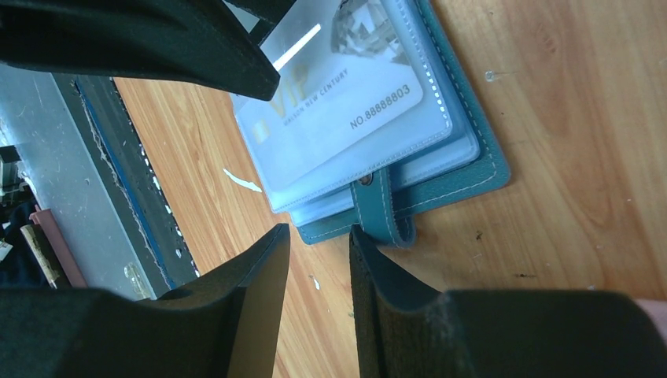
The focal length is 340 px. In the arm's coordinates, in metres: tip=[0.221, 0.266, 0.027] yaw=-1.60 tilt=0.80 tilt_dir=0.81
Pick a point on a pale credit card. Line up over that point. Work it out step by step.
Pale credit card: pixel (351, 87)
Going straight down, the gripper lands at: (323, 227)
Error right in the picture ≈ 0.019 m
Error up in the picture ≈ 0.063 m
Picture right, in the arm's axes = (cos(yaw), sin(yaw)) = (cos(-1.60), sin(-1.60)) = (-0.029, -1.000)
Picture up, in the arm's axes = (-sin(yaw), cos(yaw)) = (1.000, -0.029)
Move = error right · picture right + error up · picture up = 0.019 · (-0.029, -1.000) + 0.063 · (1.000, -0.029) = (0.062, -0.021) m
Goal = tip + move = (0.221, 0.266) + (0.062, -0.021) = (0.283, 0.245) m
Distance to move = √(0.062² + (-0.021)²) = 0.065 m
Lined up to begin with (within 0.02 m)? 0.065 ≥ 0.02, so no
